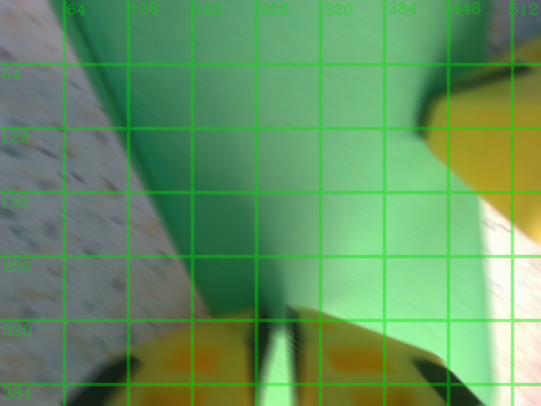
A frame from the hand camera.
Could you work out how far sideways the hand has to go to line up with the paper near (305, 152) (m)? 0.007 m right
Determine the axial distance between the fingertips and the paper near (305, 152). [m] 0.008 m
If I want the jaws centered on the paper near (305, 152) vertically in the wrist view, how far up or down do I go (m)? 0.048 m up
